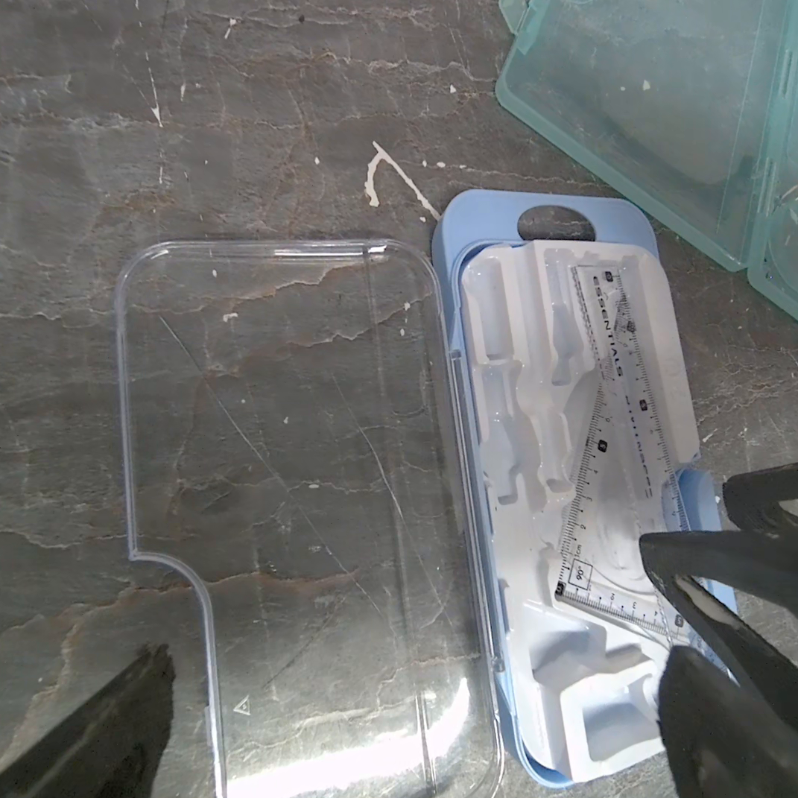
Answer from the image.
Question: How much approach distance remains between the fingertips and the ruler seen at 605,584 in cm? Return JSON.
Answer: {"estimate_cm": 7.2}

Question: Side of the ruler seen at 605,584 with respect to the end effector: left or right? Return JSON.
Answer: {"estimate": "right"}

